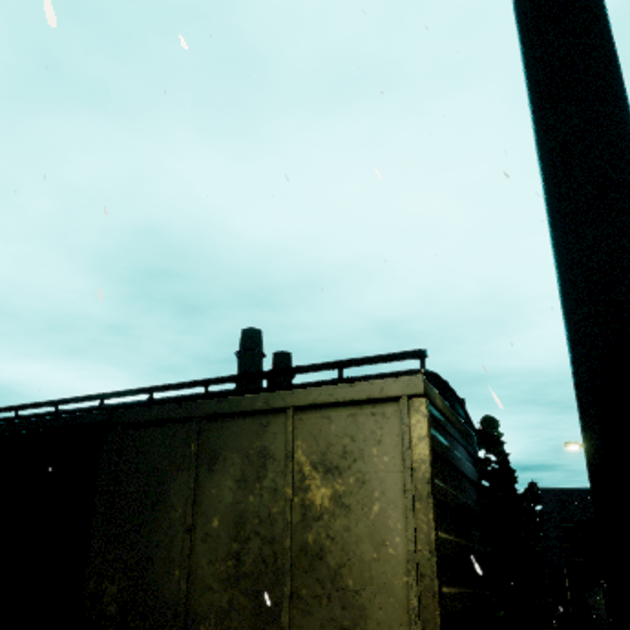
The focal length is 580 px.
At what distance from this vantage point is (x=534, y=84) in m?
1.46

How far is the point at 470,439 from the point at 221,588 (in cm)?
399

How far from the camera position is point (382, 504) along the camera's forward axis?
6.04 m

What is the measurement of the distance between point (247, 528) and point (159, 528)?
1.27 meters

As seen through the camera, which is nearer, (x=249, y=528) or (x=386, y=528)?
(x=386, y=528)

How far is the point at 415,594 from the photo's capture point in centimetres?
554

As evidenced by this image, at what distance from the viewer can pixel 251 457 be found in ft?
22.5

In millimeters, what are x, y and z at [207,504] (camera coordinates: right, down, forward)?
(-1332, 2337, 6821)

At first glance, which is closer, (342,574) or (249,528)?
(342,574)

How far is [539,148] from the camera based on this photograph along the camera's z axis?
4.56 ft

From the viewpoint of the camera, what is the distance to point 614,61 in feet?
4.59

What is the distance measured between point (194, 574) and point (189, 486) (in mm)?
1019

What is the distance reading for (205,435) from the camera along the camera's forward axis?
7.22m

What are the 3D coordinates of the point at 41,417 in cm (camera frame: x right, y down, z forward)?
(-427, 163, 846)

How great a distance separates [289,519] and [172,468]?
5.97ft

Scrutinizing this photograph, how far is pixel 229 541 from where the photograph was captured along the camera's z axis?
6527 millimetres

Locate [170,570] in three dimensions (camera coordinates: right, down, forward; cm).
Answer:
(-176, 311, 667)

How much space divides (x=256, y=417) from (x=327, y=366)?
109 centimetres

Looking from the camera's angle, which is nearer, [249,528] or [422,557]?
[422,557]

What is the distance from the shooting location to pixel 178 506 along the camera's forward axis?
22.9 ft

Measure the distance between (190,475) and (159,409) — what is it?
1.07 meters
